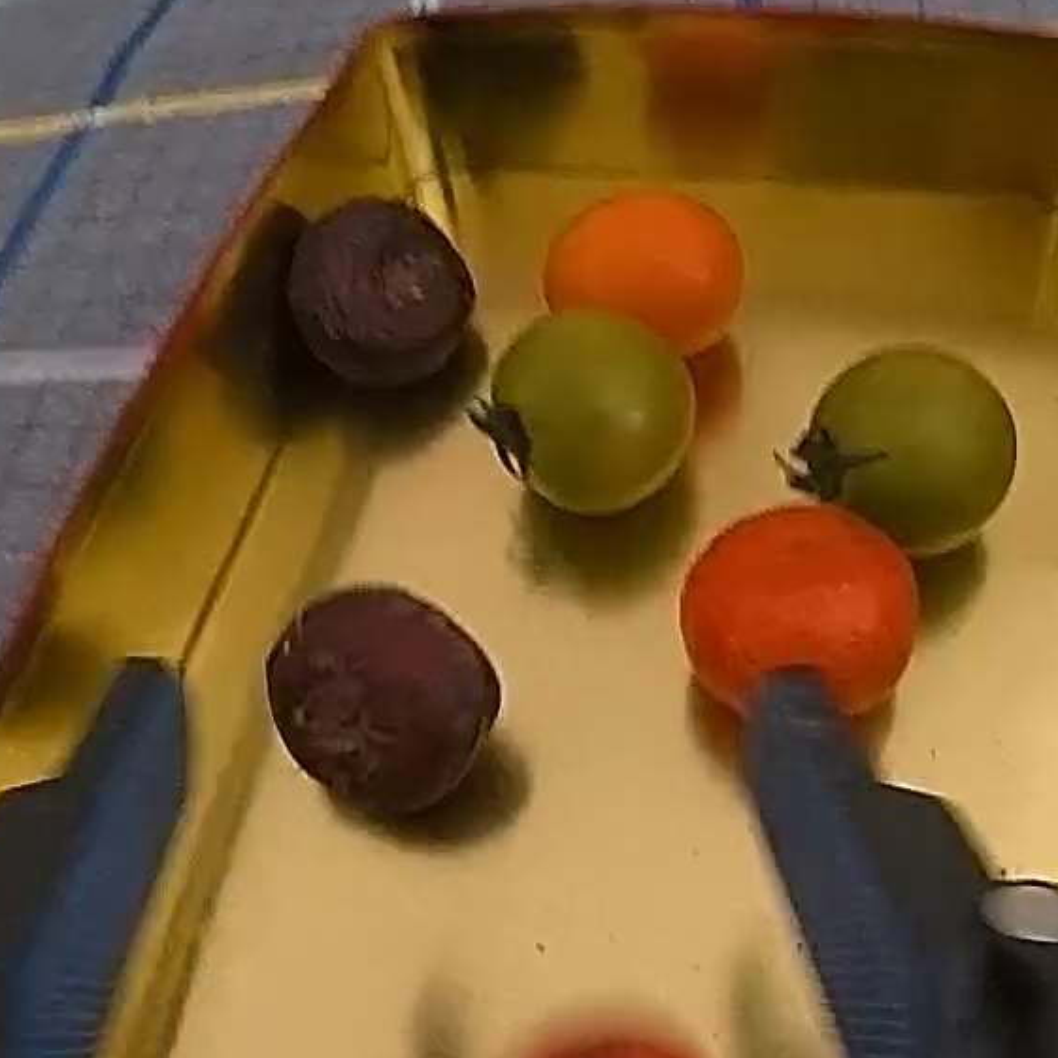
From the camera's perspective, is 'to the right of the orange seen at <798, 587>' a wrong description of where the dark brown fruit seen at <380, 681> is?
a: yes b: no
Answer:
a
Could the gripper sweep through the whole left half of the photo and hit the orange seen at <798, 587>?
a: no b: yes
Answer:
a
